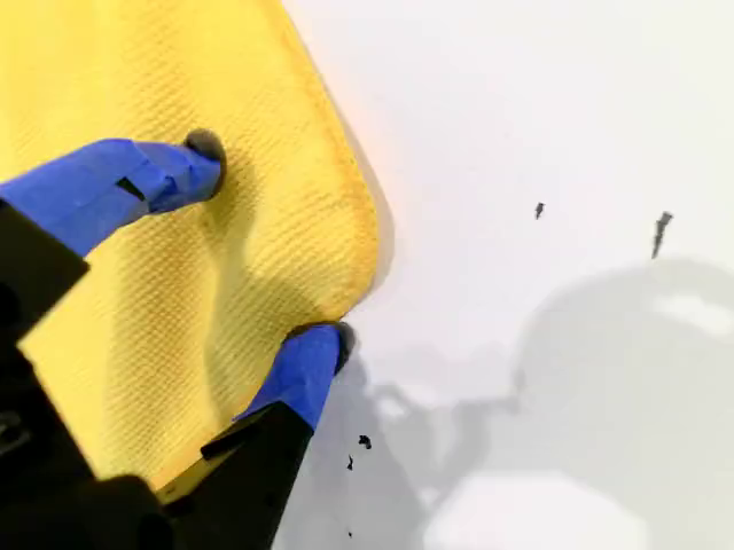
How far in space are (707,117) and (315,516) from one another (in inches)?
5.88

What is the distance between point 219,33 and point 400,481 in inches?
5.23

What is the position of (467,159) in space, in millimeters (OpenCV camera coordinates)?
(23, -28, 125)

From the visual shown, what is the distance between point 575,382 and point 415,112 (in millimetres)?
75

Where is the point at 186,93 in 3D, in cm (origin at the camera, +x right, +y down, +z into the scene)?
(-5.1, -5.0, 14.3)

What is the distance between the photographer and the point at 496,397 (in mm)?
129

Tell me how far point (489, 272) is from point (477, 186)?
0.021 m

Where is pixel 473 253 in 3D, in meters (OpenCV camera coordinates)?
(0.025, -0.005, 0.127)

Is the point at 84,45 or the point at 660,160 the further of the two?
the point at 84,45

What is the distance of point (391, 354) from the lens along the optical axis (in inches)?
5.60

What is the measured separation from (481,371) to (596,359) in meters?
0.027

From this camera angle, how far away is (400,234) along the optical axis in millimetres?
136

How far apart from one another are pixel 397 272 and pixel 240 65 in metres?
0.068

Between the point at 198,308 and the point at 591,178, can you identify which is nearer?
the point at 591,178

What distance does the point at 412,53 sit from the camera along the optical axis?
128 millimetres

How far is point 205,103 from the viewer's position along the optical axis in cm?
14.3

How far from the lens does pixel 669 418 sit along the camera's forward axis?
4.39 inches

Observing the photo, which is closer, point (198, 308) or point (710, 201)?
point (710, 201)

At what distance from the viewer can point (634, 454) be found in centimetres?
11.6

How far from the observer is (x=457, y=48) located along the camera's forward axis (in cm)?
12.2

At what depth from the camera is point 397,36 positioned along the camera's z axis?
0.129 metres
